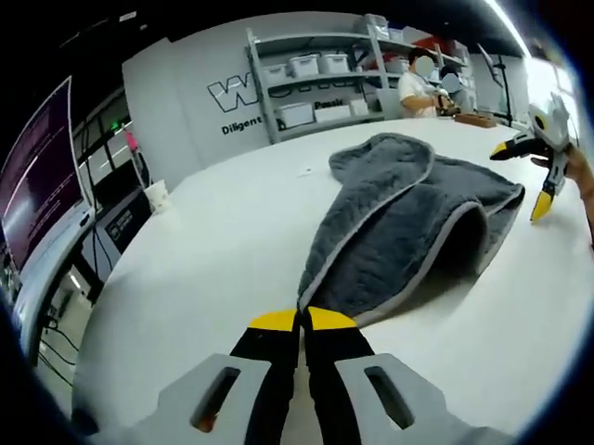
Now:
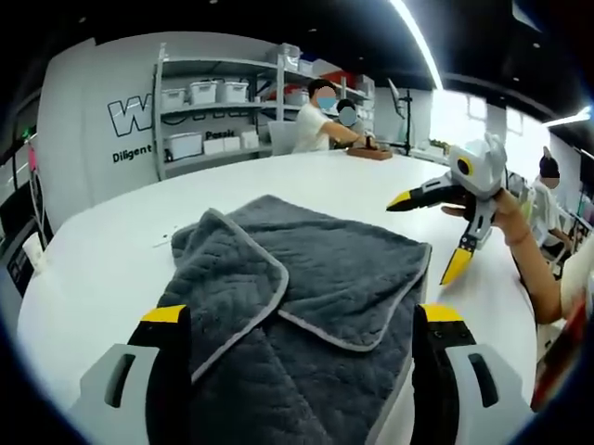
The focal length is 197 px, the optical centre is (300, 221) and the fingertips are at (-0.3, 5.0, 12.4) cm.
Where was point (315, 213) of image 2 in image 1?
[437, 156]
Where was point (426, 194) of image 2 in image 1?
[517, 145]
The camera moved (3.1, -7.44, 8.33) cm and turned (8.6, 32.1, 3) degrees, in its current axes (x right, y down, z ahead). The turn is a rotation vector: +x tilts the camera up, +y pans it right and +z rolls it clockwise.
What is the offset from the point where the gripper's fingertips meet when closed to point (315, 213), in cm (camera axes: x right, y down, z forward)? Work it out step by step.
In image 1: (437, 156)
Lens distortion: too large to triangulate
Estimated depth ≈ 36.9 cm
Right of the camera = (x - centre x) · depth / focal length = (315 - 300) · 36.9 / 197 = 2.8 cm
Down from the camera = (y - centre y) · depth / focal length = (213 - 221) · 36.9 / 197 = -1.5 cm
Offset = (right, down, depth) - fingertips = (2.8, -1.5, 36.9) - (-0.3, 5.0, 12.4) = (3.1, -6.5, 24.5) cm
Would the fingertips close on that exact spot? no
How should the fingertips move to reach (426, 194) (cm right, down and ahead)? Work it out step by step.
In image 1: (517, 145)
Lens distortion: too large to triangulate
Estimated depth ≈ 26.2 cm
Right of the camera ≈ 19.8 cm
Down from the camera ≈ -4.3 cm
Offset = (right, down, depth) - fingertips = (19.8, -4.3, 26.2) - (-0.3, 5.0, 12.4) = (20.1, -9.3, 13.8) cm
Would the fingertips close on that exact spot? no
